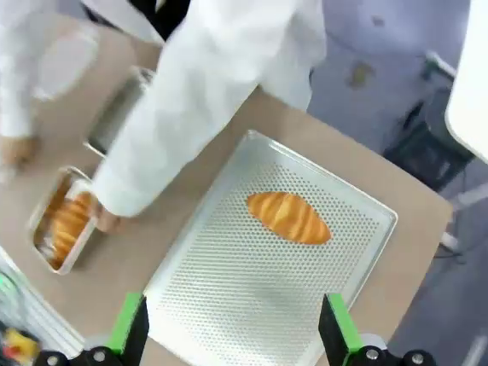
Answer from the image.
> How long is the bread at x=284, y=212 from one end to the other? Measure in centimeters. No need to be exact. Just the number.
14
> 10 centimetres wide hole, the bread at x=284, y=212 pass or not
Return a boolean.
true
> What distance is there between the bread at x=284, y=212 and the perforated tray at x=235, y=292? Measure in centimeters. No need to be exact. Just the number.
16
